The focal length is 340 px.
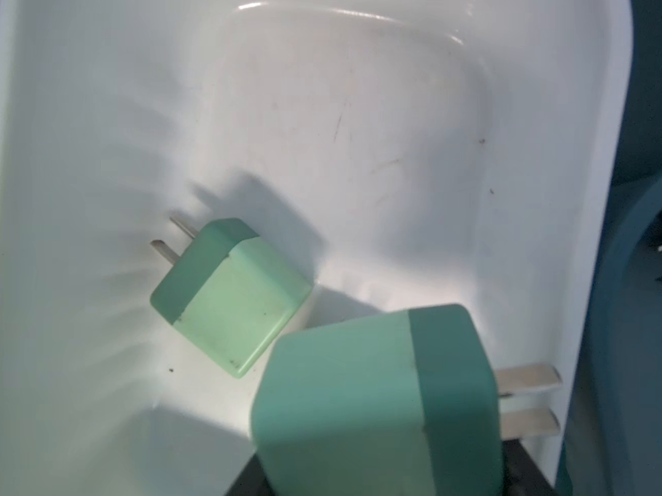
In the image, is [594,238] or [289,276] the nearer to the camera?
[594,238]

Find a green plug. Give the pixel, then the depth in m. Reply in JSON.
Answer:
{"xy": [365, 424], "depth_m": 0.066}

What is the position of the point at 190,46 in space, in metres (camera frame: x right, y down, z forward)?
(-0.053, -0.074, 0.141)

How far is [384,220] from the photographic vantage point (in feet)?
0.49

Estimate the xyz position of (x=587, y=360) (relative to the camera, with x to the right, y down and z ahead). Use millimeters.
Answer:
(72, 29, 87)

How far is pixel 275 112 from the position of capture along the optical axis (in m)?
0.15

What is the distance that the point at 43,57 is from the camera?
103 millimetres

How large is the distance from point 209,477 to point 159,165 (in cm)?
12.8

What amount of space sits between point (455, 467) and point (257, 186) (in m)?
0.13

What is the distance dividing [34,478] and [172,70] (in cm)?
13.6

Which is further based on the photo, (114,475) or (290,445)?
(114,475)

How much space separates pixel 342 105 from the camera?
150 millimetres

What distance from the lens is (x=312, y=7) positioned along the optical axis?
14.8 centimetres

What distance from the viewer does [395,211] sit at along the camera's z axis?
14.9 cm

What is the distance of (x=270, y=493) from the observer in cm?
7.7

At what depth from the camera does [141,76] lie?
12.8 centimetres

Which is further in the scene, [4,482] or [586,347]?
[4,482]
